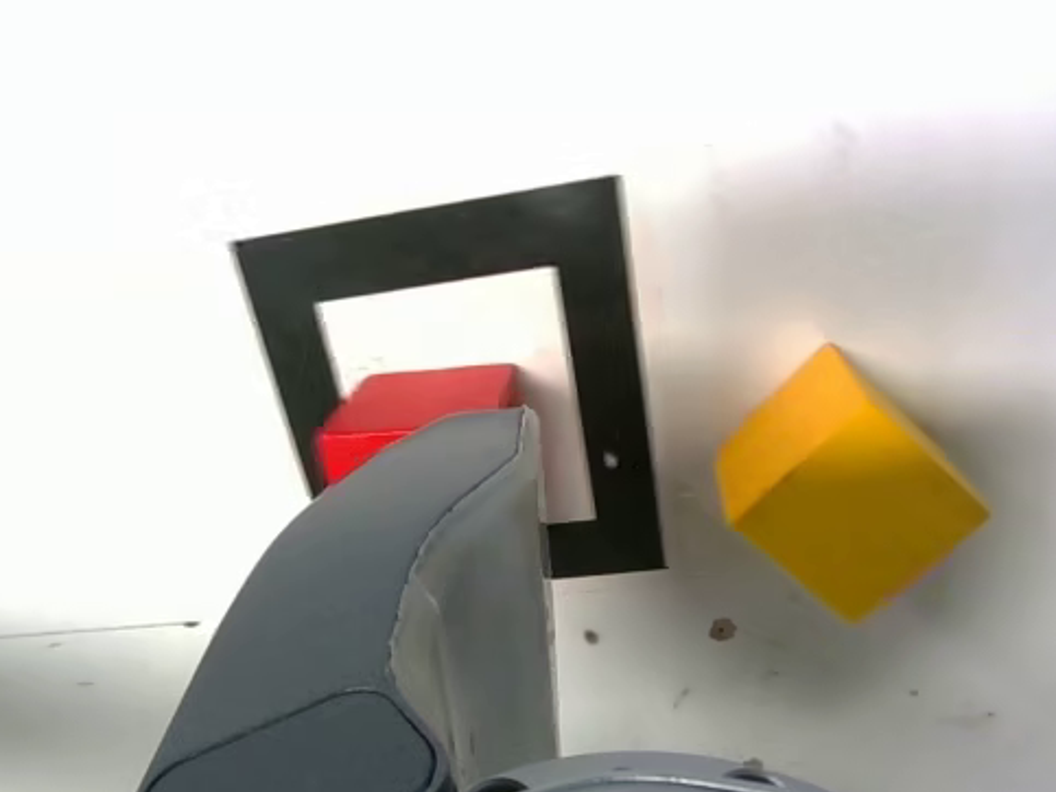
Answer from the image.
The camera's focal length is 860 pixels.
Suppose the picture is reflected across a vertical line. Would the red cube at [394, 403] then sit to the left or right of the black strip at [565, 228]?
right
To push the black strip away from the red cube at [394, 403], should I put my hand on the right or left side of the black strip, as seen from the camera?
left
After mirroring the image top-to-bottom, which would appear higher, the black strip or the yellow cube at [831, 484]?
the yellow cube
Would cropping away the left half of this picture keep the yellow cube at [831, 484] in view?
yes
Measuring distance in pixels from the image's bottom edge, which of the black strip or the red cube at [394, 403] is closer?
the red cube
